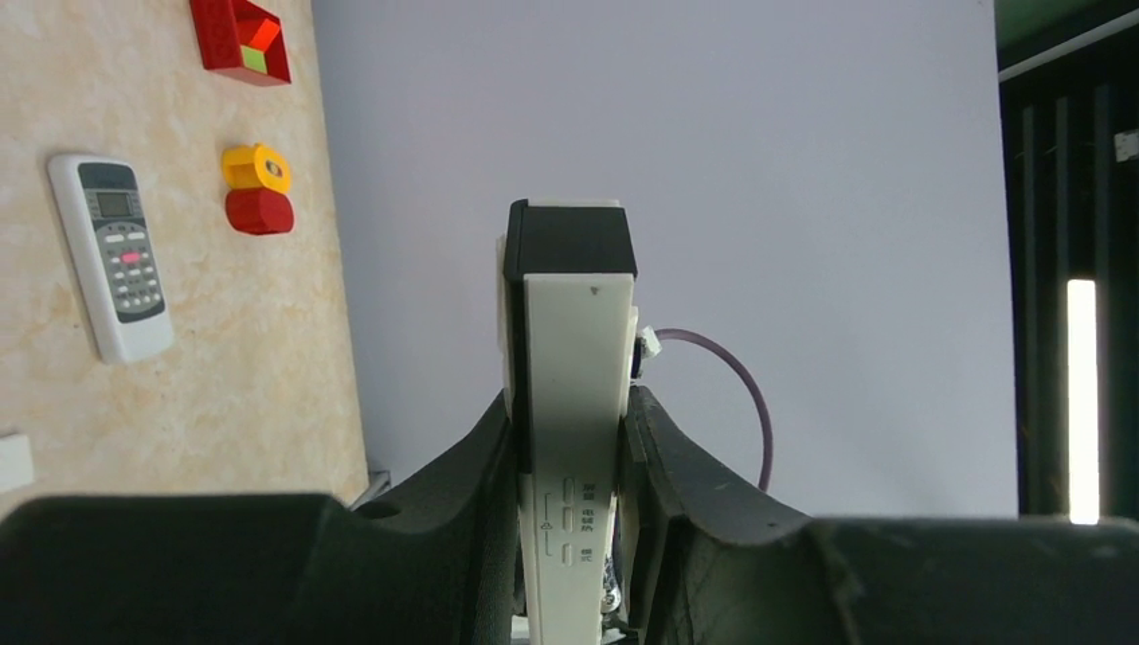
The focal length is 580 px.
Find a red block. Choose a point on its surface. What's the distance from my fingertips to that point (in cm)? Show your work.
Where the fingertips would meet: pixel (579, 398), depth ≈ 14.9 cm
Red block: pixel (258, 208), depth ≈ 52.4 cm
Forward = object depth - fingertip depth = 52.4 - 14.9 = 37.5 cm
Right of the fingertips ≈ -29.2 cm
Down from the fingertips ≈ -12.3 cm
Total distance = √(forward² + right² + down²) = √(37.5² + (-29.2)² + (-12.3)²) = 49.1 cm
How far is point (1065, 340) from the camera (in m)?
1.951
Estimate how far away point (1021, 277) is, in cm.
212.2
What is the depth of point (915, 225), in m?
0.814
